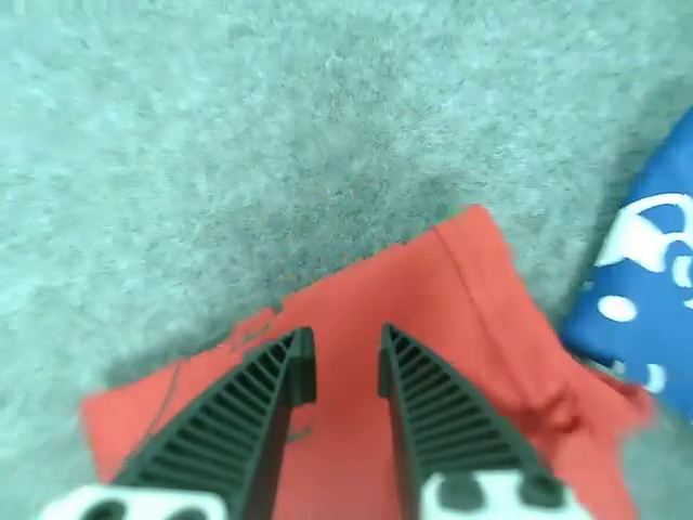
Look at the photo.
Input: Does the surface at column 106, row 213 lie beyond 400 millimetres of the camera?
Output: no
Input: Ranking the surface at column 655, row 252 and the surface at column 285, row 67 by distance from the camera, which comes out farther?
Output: The surface at column 285, row 67 lies farther out.
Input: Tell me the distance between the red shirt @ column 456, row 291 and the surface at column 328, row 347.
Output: My estimate is 51 millimetres.
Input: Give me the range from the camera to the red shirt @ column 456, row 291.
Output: Approximately 180 millimetres.
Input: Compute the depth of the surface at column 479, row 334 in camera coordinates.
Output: The depth is 178 millimetres.
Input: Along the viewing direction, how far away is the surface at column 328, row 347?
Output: The depth is 180 millimetres.
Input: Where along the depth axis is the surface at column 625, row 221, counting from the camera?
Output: The surface at column 625, row 221 sits about 199 millimetres away.
